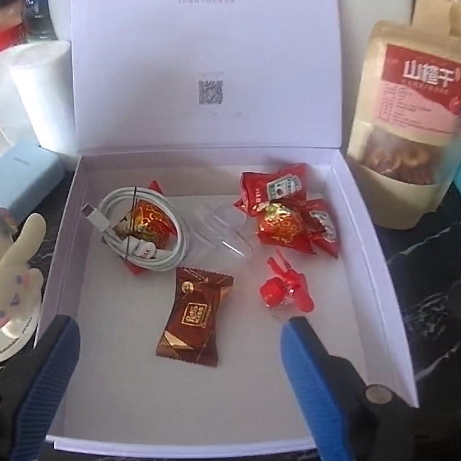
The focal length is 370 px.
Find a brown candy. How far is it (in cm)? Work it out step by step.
Pixel: (188, 338)
Edge pixels: (186, 360), (204, 270)
Apparent size = sqrt((204 - 186)**2 + (360 - 270)**2) = 92 px
Real size ~ 6.5 cm
Distance from the camera = focal length * real size / apparent size = 370 * 6.5 / 92 = 26.1 cm
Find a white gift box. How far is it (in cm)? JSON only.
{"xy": [205, 30], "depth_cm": 25.9}
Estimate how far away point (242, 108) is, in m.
0.28
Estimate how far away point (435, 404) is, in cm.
19.8
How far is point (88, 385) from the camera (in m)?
0.23
